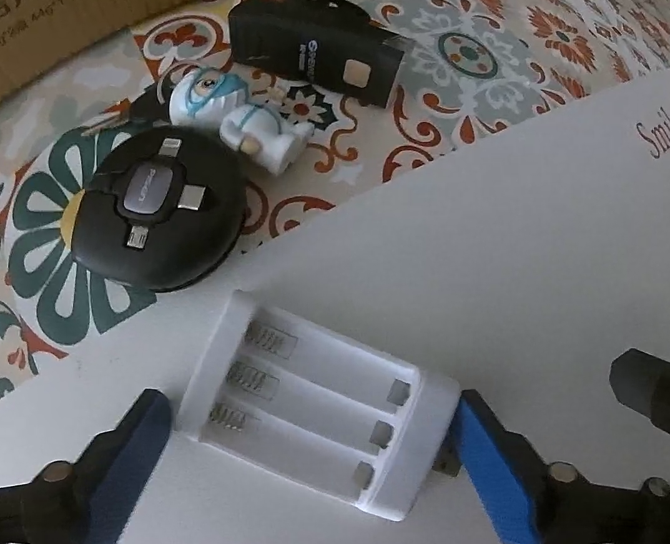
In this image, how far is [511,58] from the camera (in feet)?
0.533

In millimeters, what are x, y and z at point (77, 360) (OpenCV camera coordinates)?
(-90, 30, 110)

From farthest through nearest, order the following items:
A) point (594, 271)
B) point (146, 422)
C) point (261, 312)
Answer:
point (594, 271), point (261, 312), point (146, 422)

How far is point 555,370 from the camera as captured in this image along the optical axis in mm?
125

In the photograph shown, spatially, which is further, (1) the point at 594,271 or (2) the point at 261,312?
(1) the point at 594,271

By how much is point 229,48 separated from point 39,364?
0.153 meters

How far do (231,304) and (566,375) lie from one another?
124 millimetres

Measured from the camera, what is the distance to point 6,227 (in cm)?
11.9

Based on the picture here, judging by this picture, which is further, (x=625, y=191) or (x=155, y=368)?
(x=625, y=191)

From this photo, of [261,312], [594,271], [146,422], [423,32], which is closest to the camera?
[146,422]

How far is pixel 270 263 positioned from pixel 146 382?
5.8 centimetres

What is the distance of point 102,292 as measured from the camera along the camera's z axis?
4.60 inches

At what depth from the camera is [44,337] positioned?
0.111 m

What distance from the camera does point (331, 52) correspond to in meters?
0.124

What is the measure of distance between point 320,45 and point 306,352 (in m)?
0.107

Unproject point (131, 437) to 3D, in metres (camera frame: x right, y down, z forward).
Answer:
(-0.050, 0.041, 0.079)

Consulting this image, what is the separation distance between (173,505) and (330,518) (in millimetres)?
52

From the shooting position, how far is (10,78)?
121 mm

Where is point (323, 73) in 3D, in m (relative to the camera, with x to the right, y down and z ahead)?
(-0.003, -0.076, 0.134)

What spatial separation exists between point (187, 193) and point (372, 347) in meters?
0.074

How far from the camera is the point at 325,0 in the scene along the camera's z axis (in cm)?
13.8

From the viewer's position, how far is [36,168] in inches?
4.97

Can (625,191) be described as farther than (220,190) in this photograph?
Yes
